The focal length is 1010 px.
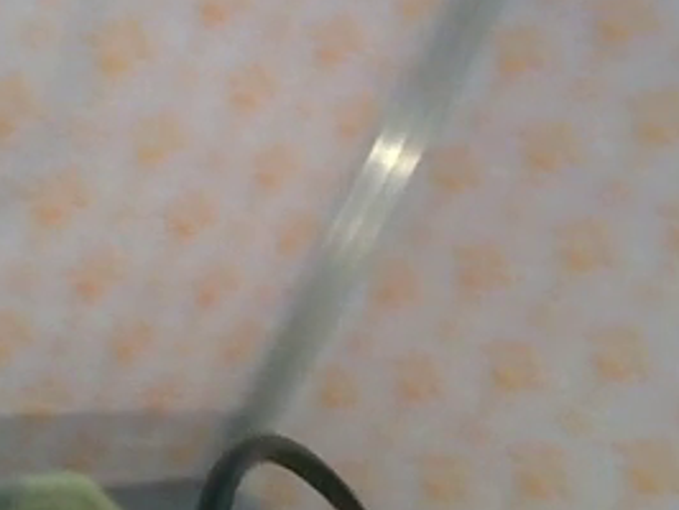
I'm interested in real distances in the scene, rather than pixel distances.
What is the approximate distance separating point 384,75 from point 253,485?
1.481ft

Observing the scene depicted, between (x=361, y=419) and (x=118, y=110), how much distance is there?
1.381 feet

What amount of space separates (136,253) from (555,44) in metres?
0.410

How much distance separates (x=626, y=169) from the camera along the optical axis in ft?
2.843

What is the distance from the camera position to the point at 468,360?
937 millimetres

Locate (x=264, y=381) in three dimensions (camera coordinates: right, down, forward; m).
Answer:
(-0.079, 0.129, 1.032)

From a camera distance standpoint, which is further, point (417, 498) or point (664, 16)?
point (417, 498)

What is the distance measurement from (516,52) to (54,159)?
44.0 centimetres

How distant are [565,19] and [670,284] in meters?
0.246

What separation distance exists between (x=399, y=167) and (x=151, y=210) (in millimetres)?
271

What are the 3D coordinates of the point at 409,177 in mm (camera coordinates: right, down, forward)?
(65, -75, 978)

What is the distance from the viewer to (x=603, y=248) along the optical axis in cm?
87.2

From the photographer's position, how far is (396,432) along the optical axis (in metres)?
0.974

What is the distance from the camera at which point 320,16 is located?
0.828 meters

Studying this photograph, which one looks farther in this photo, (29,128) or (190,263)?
(190,263)

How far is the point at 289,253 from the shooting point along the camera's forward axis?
0.973m

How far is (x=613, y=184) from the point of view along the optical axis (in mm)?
871

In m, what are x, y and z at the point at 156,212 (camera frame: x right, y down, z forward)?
(-0.150, -0.035, 0.814)

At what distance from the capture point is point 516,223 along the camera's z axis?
919 millimetres

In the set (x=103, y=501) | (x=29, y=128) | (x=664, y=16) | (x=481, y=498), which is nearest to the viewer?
(x=29, y=128)

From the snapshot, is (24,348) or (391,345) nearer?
(24,348)

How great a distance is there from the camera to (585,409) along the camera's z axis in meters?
0.873

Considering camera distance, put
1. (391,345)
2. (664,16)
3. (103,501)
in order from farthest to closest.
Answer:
(391,345)
(664,16)
(103,501)
